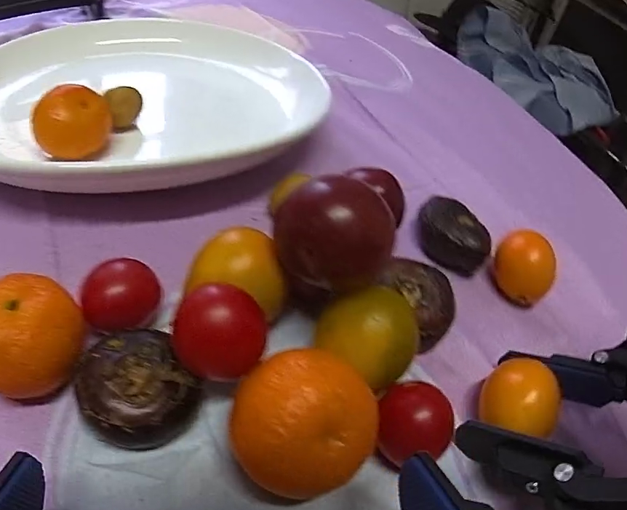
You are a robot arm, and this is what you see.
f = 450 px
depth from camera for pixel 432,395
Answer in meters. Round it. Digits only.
0.14

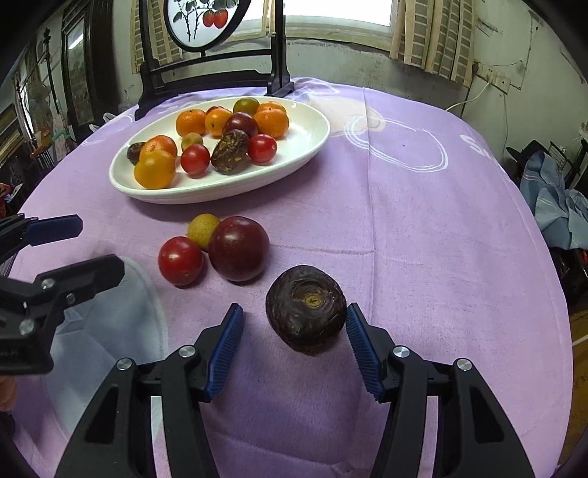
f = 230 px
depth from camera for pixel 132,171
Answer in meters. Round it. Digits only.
0.20

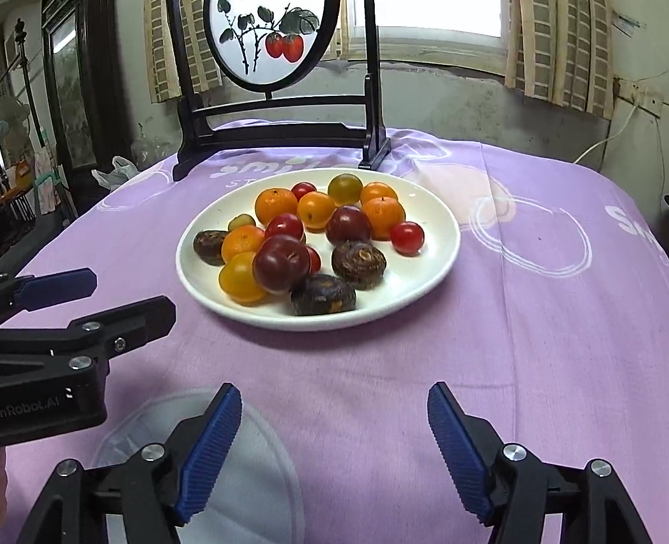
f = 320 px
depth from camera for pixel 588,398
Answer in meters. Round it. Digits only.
0.16

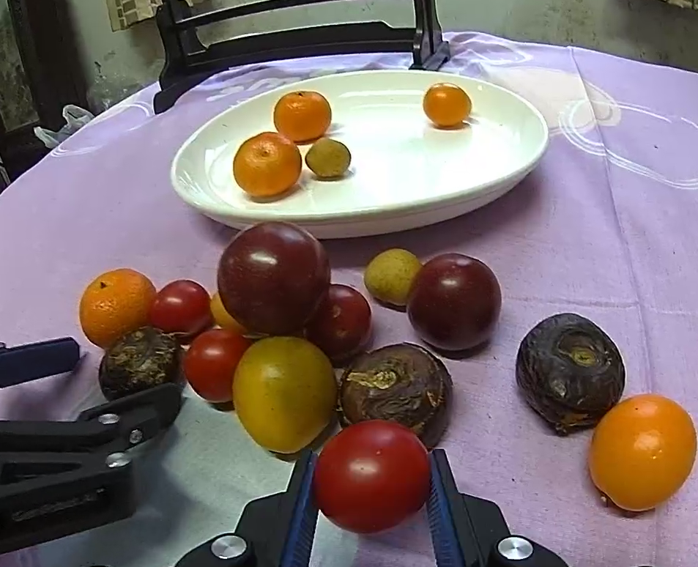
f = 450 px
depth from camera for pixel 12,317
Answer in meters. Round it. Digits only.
0.26

